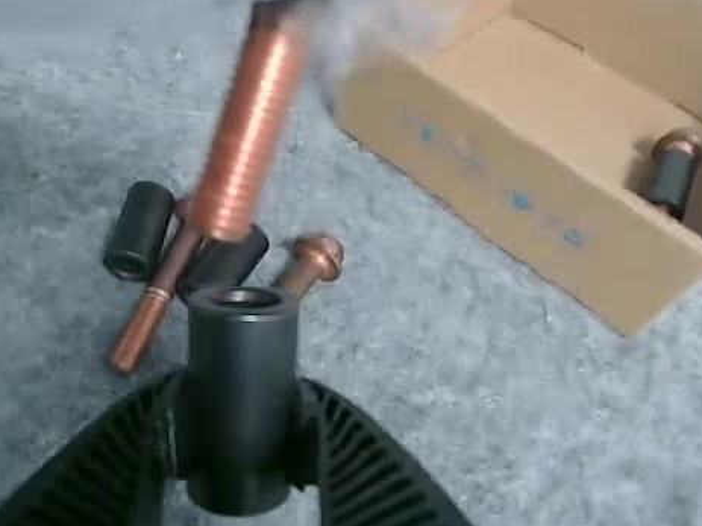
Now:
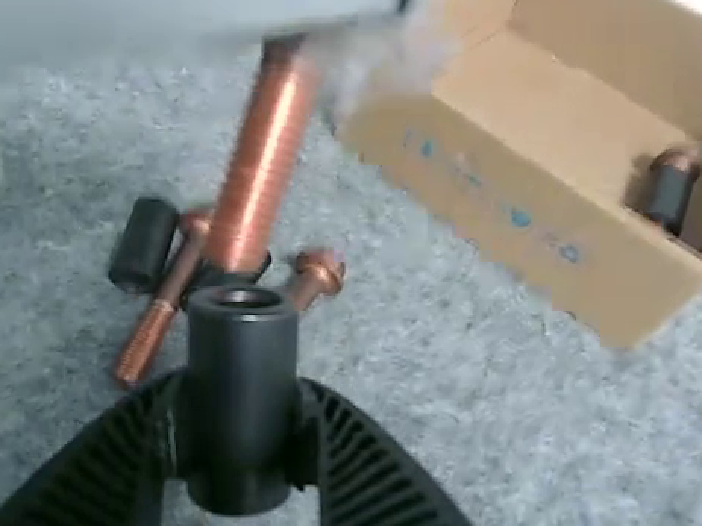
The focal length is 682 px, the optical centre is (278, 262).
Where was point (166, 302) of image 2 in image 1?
[161, 290]
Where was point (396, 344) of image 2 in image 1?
[396, 329]
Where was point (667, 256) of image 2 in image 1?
[671, 240]
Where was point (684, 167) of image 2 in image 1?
[687, 151]
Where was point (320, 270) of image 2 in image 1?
[318, 255]
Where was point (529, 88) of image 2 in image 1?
[530, 71]
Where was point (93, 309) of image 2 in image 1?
[87, 296]
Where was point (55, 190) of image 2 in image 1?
[48, 176]
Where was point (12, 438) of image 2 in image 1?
[6, 426]
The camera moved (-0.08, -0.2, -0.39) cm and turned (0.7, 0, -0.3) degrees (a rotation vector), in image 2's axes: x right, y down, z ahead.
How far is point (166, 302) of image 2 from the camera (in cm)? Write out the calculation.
In image 1: (161, 290)
Lens distortion: small
With the camera's turn undone = (161, 290) rotated by (-0.7, 0, 0.3) degrees = (161, 298)
Parallax in x = 161 - 166 = -5 px, too small to triangulate
Estimated depth ~ 23.7 cm
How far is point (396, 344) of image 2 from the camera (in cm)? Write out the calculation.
In image 1: (396, 329)
Lens distortion: small
With the camera's turn undone = (396, 329) rotated by (-0.7, 0, 0.3) degrees = (396, 338)
Parallax in y = 338 - 344 = -6 px, too small to triangulate
Estimated depth ~ 24.8 cm
